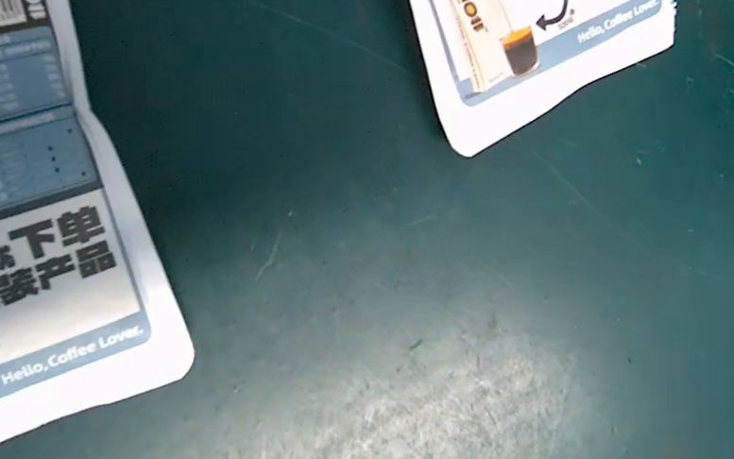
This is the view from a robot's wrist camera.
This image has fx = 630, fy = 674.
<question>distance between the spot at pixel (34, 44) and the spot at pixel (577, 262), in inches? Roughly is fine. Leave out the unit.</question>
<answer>7</answer>
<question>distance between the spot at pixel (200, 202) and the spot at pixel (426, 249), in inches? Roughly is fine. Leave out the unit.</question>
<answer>3</answer>
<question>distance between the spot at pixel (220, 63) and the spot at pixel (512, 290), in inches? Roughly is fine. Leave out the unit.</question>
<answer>4</answer>
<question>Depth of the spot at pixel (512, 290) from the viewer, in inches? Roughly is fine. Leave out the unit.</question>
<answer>8</answer>
